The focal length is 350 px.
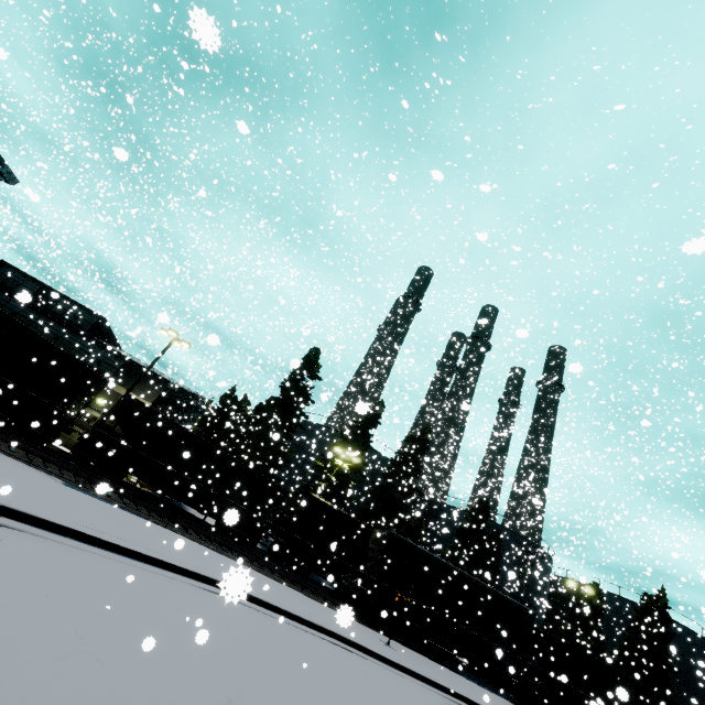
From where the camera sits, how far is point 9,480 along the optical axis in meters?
9.26

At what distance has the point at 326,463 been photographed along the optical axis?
107ft

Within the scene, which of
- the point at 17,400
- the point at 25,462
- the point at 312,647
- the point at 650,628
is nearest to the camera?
the point at 312,647

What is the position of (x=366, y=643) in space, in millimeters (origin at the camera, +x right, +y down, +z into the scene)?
(549, 11611, 14047)

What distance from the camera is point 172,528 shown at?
1662cm

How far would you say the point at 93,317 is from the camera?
33.1 meters

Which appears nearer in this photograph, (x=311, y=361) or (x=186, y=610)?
(x=186, y=610)

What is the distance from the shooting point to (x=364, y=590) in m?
20.5

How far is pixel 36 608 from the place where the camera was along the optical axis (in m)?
4.98

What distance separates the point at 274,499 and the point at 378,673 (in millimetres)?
13902

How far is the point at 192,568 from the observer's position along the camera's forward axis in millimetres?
10500

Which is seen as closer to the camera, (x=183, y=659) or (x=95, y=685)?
(x=95, y=685)

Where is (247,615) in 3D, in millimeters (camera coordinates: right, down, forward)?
(-3052, 7622, 10227)

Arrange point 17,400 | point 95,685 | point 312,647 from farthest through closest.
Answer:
1. point 17,400
2. point 312,647
3. point 95,685

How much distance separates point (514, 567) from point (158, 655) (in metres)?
44.5

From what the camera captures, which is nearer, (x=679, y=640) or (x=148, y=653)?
(x=148, y=653)

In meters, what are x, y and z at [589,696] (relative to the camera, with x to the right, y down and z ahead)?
(14.25, 20.66, 21.16)

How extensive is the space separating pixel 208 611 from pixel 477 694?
15010mm

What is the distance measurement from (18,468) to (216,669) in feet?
31.9

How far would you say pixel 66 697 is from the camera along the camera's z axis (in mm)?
3711

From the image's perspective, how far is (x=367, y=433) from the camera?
108 feet

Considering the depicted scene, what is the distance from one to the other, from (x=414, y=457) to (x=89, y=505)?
28504 millimetres

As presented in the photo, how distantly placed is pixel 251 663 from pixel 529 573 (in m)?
42.3
